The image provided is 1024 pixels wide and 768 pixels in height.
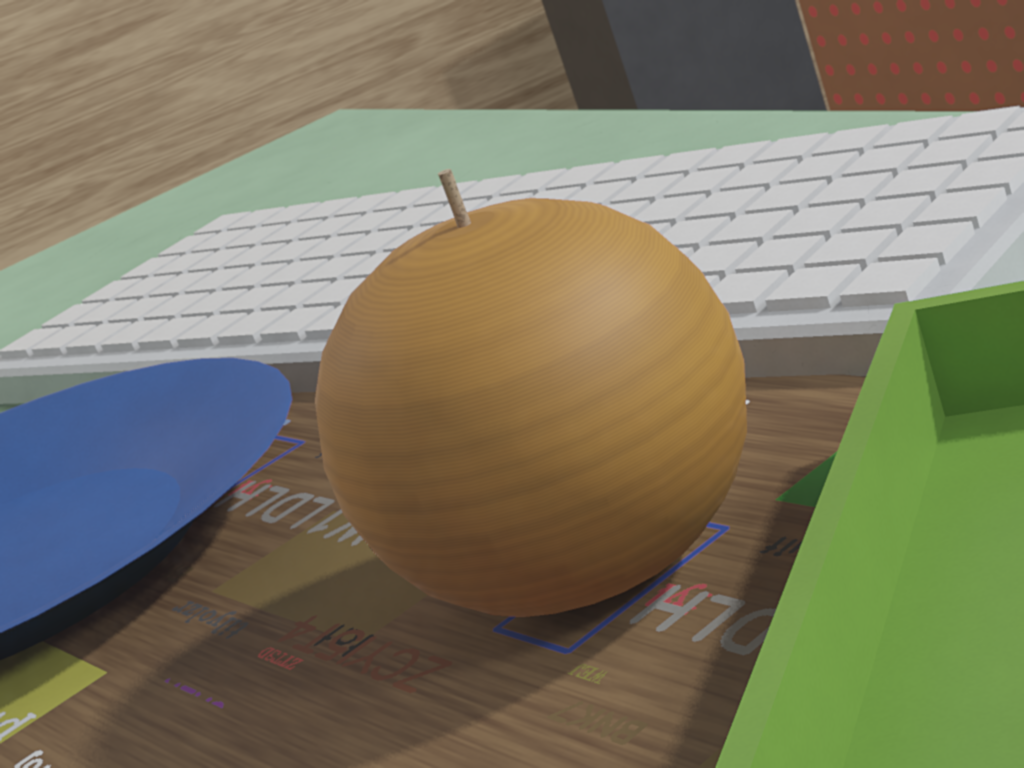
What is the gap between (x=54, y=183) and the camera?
301.3cm

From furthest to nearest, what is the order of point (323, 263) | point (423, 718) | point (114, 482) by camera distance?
point (323, 263) > point (114, 482) > point (423, 718)

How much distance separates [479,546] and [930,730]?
0.08 m

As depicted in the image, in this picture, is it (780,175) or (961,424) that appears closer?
(961,424)

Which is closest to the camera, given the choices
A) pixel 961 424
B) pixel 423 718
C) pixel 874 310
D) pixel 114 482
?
pixel 423 718

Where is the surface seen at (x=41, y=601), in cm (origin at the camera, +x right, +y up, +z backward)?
(-10.8, -5.0, -40.6)

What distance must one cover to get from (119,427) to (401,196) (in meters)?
0.15

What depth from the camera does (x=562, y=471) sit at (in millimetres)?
286

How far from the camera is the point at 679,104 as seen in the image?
278.4 centimetres

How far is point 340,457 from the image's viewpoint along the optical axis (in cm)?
30.4

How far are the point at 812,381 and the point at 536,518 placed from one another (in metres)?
0.11

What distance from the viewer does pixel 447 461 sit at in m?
0.29

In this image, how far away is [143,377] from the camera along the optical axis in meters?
0.49

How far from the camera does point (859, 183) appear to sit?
445 mm

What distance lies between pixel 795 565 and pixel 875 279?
13.8cm

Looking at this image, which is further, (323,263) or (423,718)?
(323,263)

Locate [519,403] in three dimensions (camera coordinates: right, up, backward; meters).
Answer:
(0.001, -0.003, -0.284)

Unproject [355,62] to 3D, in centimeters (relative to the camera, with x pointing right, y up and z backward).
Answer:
(-27.8, 57.2, -313.8)

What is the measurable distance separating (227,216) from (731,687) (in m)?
0.42

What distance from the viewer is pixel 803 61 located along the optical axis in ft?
9.53

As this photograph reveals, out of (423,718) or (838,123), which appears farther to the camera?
(838,123)

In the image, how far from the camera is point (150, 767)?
0.33 meters

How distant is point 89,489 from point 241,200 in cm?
31.8
